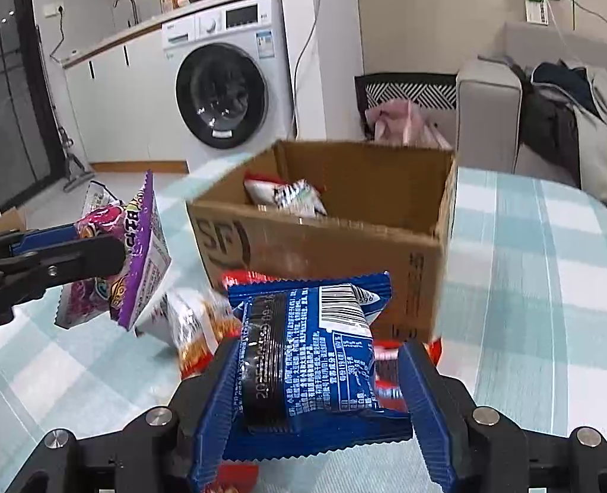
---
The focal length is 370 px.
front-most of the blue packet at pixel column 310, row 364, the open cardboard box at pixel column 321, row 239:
blue packet
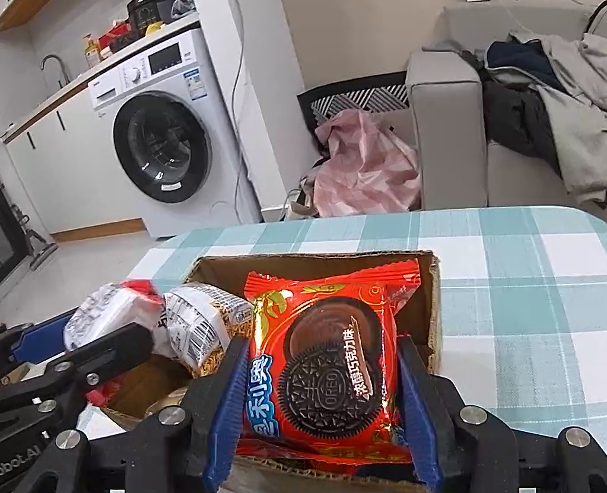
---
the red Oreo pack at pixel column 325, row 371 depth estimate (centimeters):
10
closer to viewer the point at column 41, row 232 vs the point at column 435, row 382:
point at column 435, row 382
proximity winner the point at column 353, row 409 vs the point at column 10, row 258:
point at column 353, row 409
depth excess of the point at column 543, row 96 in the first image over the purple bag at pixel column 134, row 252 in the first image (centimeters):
86
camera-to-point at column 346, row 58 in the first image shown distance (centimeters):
200
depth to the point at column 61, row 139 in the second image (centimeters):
201
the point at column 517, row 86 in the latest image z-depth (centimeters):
99
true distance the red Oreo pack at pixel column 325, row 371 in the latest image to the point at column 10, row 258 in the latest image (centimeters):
331
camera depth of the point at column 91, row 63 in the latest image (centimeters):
207
